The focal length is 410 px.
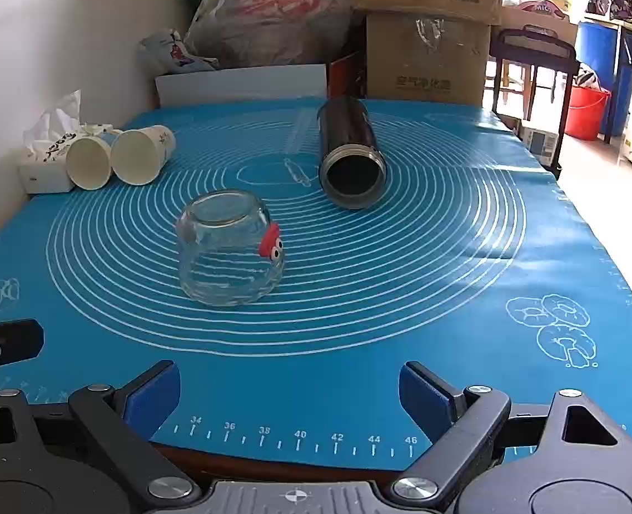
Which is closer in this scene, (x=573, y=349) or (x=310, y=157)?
(x=573, y=349)

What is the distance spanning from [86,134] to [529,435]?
58.8cm

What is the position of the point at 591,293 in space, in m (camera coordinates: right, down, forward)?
(0.221, 0.027, 0.278)

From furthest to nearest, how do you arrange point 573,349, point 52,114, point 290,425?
point 52,114 → point 573,349 → point 290,425

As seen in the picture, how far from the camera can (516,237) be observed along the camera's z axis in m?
0.343

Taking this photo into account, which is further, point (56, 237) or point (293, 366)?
point (56, 237)

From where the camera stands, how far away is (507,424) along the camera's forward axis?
8.5 cm

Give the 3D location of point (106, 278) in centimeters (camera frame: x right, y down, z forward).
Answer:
(-17.5, 1.7, 31.5)

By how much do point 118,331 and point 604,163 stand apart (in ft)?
7.099

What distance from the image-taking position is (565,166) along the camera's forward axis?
158.6 cm

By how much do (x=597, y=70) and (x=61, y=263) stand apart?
8.528 feet

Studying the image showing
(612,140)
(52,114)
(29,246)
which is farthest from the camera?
(612,140)

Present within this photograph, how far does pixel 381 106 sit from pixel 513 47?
1.071ft

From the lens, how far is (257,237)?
0.276 m

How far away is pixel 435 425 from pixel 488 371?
5.52 inches

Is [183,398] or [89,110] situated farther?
[89,110]

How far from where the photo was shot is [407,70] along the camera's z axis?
0.728m

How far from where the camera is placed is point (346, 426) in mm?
203

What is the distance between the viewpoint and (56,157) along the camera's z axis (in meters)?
0.437

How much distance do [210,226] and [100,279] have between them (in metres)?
0.127

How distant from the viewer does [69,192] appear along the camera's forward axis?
46.3cm

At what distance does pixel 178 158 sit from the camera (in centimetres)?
52.5

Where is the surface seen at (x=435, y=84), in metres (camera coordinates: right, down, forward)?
(0.232, -0.332, 0.729)
